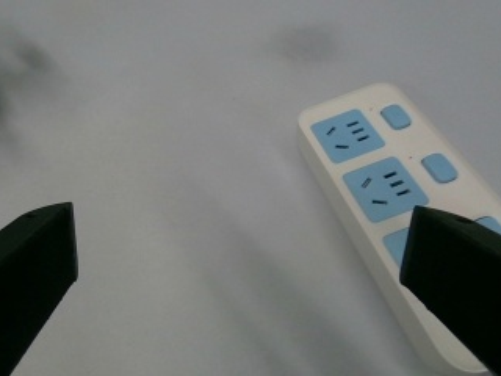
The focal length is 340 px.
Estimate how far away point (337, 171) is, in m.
0.20
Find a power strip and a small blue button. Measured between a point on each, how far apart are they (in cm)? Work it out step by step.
Power strip: pixel (387, 165), depth ≈ 19.6 cm
Small blue button: pixel (439, 168), depth ≈ 18.7 cm
Gap in the image plane ≈ 2.4 cm
Depth gap = 19.6 - 18.7 = 0.9 cm
Total distance = √(gap in the image plane² + depth gap²) = √(2.4² + 0.9²) = 2.6 cm
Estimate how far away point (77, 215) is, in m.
0.26
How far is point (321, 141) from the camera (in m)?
0.21
